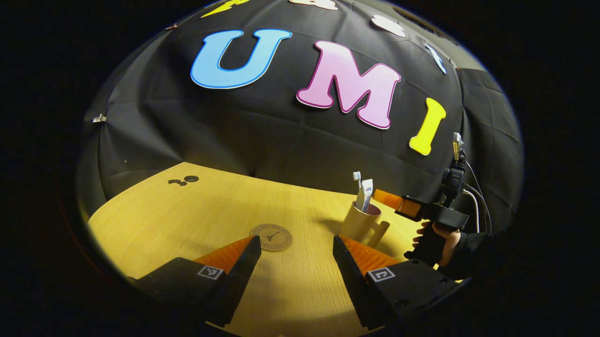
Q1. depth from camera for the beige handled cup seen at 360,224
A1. about 0.28 m

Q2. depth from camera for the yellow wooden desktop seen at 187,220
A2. about 0.24 m

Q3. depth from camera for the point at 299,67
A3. about 0.35 m

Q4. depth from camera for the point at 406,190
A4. about 0.61 m

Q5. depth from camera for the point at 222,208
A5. about 0.32 m

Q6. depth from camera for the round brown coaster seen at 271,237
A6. about 0.28 m

